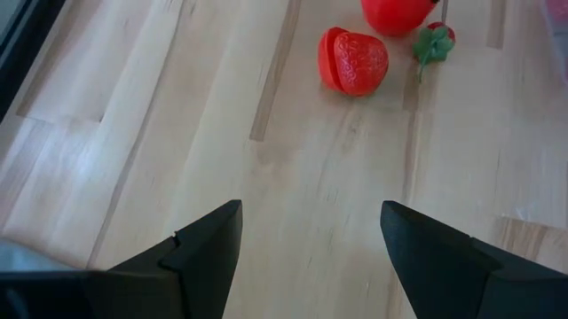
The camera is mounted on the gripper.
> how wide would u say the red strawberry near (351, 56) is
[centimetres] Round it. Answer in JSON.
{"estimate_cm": 5}
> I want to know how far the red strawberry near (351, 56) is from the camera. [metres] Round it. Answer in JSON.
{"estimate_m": 0.19}
